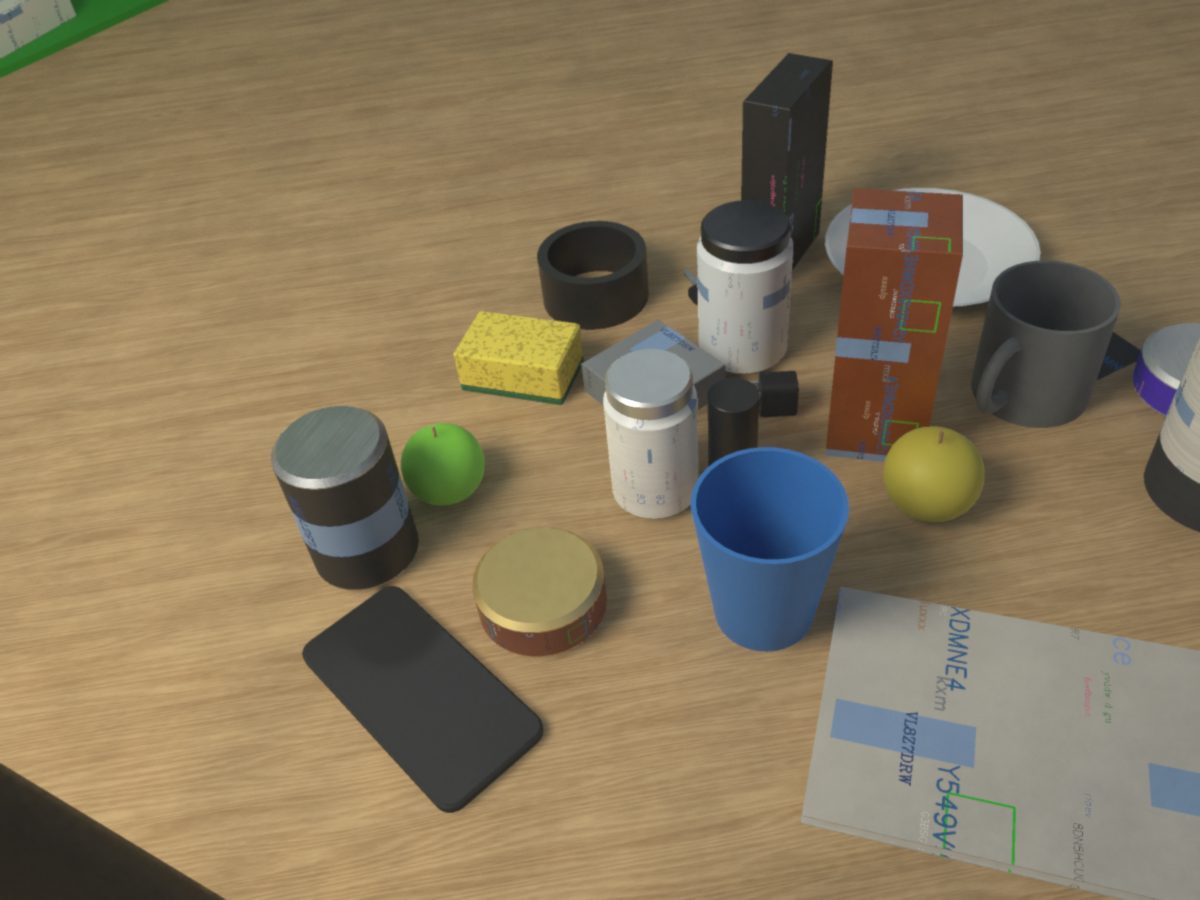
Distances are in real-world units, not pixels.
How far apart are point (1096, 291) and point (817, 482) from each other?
11.62 inches

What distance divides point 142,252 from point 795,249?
0.636 metres

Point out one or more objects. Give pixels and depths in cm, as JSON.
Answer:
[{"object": "can", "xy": [346, 496], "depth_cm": 65.5}]

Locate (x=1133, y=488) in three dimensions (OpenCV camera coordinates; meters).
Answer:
(0.370, 0.027, 0.733)

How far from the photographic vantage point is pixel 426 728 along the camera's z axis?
0.633 meters

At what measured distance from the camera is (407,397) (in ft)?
2.823

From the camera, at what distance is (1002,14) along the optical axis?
49.99 inches

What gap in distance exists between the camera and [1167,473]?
0.701 meters

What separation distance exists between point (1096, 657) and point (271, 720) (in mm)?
502

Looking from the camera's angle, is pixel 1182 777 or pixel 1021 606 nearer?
pixel 1182 777

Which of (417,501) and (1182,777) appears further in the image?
(417,501)

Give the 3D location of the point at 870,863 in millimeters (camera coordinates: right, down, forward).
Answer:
(144, 221, 564)

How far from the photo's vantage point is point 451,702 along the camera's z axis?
2.115 ft

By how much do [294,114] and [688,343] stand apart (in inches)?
25.90

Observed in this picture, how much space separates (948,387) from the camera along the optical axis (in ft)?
2.686

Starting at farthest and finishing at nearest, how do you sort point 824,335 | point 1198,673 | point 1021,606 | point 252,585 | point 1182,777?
point 824,335, point 252,585, point 1021,606, point 1198,673, point 1182,777

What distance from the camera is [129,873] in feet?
0.949

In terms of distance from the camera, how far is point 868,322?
26.93 inches
